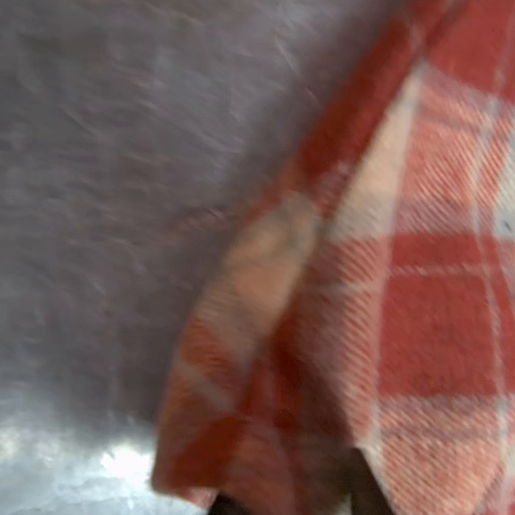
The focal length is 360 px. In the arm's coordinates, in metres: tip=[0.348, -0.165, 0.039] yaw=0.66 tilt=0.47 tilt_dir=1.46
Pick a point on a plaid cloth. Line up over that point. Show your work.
Plaid cloth: pixel (509, 292)
Where the gripper would land: (267, 415)
Offset right in the picture ≈ 0.071 m
Offset up in the picture ≈ 0.041 m
Picture right, in the arm's axes = (cos(yaw), sin(yaw)) = (cos(0.66), sin(0.66)) = (0.790, 0.613)
Picture up, in the arm's axes = (-sin(yaw), cos(yaw)) = (-0.613, 0.790)
Move = offset right × picture right + offset up × picture up = 0.071 × (0.790, 0.613) + 0.041 × (-0.613, 0.790) = (0.031, 0.076) m
Target = tip + move = (0.348, -0.165) + (0.031, 0.076) = (0.379, -0.089) m
Distance to move = √(0.031² + 0.076²) = 0.082 m
Already lined up (within 0.02 m)? 0.082 ≥ 0.02, so no
